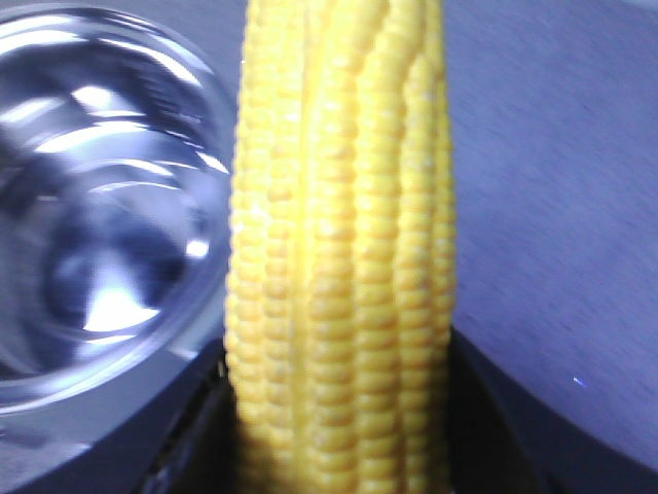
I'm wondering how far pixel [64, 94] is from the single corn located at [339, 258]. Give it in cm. 32.5
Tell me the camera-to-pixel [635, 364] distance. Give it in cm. 34.8
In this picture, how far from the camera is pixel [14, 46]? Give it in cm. 31.1
